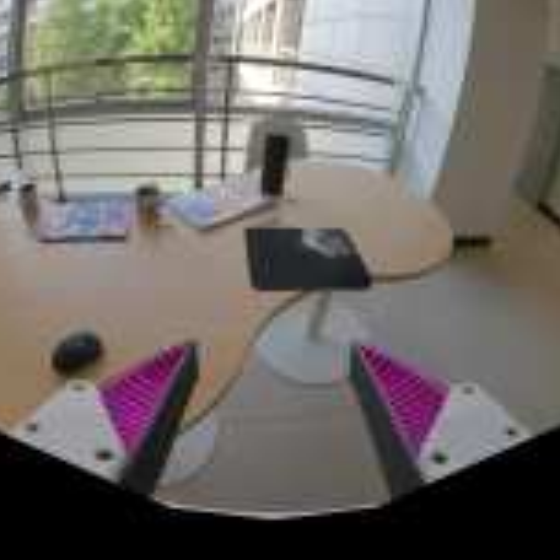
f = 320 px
what depth is the small dark mouse at 75,351 at
[m]
Answer: The small dark mouse at 75,351 sits about 0.47 metres away.
I need to know which is nearer the camera, the light wooden table at 46,289 or the dark container at 274,160.
Answer: Closer: the light wooden table
Compute the depth of the surface at 414,296 in camera coordinates. [m]
Answer: It's roughly 1.91 metres from the lens.
Depth to the surface at 141,141, please. [m]
Answer: Close to 1.93 metres.
I want to know how far the surface at 71,200 is from the camera. [m]
Answer: 2.07 metres, roughly.
How far does the camera sit from the surface at 318,156 in m?
Answer: The camera is 2.33 metres from the surface at 318,156.
